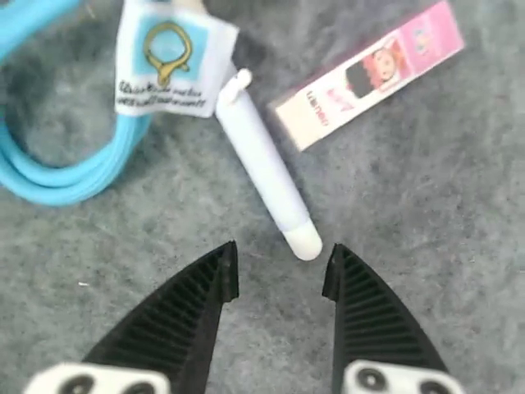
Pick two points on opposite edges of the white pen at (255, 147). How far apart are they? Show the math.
Physical size ≈ 6.8 cm
Edges: (228, 82), (303, 260)
Size in the image = √((303 − 228)² + (260 − 82)²) = 193 px
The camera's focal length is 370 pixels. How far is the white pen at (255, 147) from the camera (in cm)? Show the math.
Distance from the camera = focal length × physical size / size in the image = 370 × 6.8 / 193 = 13.0 cm
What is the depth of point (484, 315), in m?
0.167
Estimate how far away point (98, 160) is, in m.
0.118
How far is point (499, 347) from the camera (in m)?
0.174
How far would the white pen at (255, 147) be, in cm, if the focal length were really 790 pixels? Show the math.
Distance from the camera = focal length × physical size / size in the image = 790 × 6.8 / 193 = 27.8 cm
